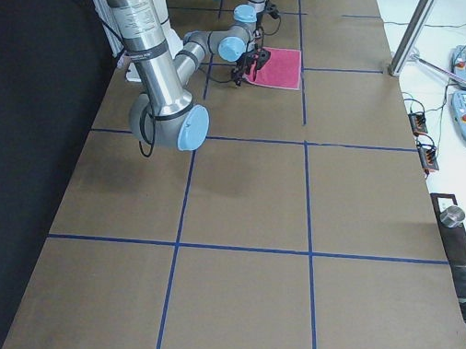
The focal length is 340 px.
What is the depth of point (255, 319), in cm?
90.3
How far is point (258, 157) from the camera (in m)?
1.199
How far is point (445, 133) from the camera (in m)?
1.387
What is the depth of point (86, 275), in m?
0.967
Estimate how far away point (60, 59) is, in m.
1.170
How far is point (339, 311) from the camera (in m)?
0.915
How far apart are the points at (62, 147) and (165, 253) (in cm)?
60.4
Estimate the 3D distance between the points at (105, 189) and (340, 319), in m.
0.817
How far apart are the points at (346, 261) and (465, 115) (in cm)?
87.1
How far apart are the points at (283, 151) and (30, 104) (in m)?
0.827
